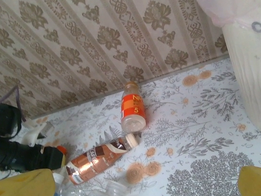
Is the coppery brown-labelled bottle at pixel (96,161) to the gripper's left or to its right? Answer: left
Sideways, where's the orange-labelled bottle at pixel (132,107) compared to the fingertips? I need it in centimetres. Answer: left: 2.5 cm
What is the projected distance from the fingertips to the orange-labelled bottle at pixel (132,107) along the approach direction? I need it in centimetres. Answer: 32.4 cm
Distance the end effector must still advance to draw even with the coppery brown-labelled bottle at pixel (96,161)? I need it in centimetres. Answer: 24.1 cm
